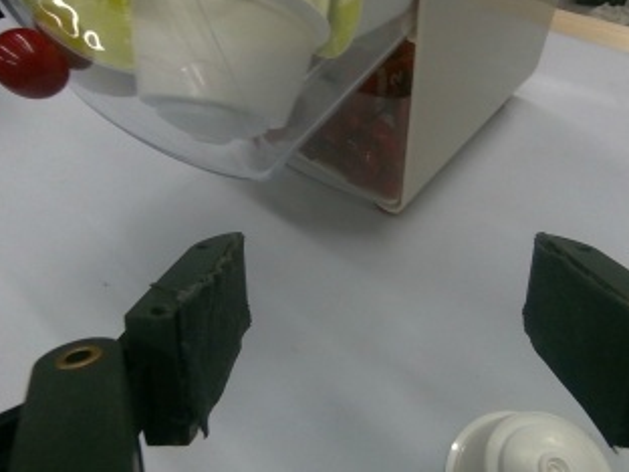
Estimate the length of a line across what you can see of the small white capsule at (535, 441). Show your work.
Actual size ≈ 4.6 cm
Opposite edges: (454, 441), (593, 441)
Size in pixels = 593 - 454 = 139 px
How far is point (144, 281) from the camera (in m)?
0.213
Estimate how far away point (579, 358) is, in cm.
8.0
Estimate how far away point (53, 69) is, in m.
0.113
